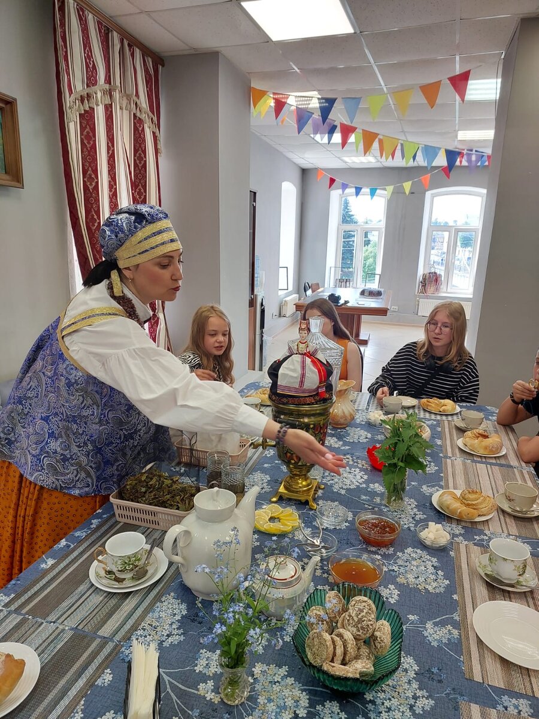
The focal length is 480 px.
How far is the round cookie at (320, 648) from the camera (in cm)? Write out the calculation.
Opposite edges: (319, 631), (319, 667)
True size ≈ 5.9 cm
Size in pixels = 667 − 631 = 36 px
Distance from the camera = focal length × true size ÷ size in pixels = 480 × 5.9 ÷ 36 = 78.7 cm
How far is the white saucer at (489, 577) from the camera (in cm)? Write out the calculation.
Opposite edges: (476, 567), (538, 583)
True size ≈ 14.3 cm
Size in pixels = √((538 − 476)² + (583 − 567)²) = 64 px
Distance from the camera = focal length × true size ÷ size in pixels = 480 × 14.3 ÷ 64 = 107.2 cm
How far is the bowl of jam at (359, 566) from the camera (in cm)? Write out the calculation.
Opposite edges: (328, 568), (383, 568)
True size ≈ 12.0 cm
Size in pixels = 383 − 328 = 55 px
Distance from the camera = focal length × true size ÷ size in pixels = 480 × 12.0 ÷ 55 = 104.7 cm
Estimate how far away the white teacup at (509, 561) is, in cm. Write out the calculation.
Opposite edges: (508, 538), (508, 583)
True size ≈ 9.8 cm
Size in pixels = 583 − 538 = 45 px
Distance from the camera = focal length × true size ÷ size in pixels = 480 × 9.8 ÷ 45 = 104.5 cm
